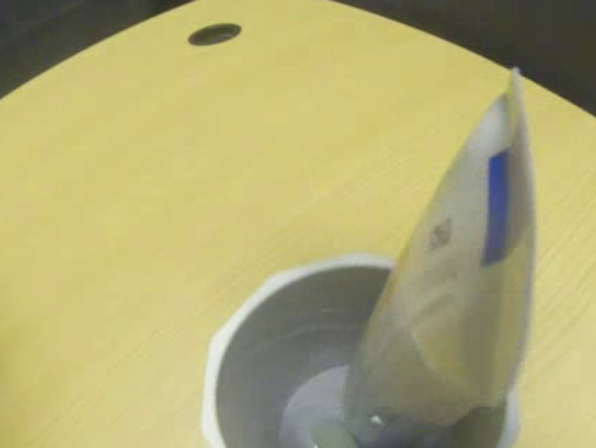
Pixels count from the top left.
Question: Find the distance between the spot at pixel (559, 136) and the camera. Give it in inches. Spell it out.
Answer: Twelve inches.

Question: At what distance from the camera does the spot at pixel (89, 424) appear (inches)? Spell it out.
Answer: Seven inches.

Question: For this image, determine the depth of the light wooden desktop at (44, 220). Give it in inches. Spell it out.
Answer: Eleven inches.

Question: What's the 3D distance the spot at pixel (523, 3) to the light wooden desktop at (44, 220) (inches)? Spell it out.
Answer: Eighteen inches.

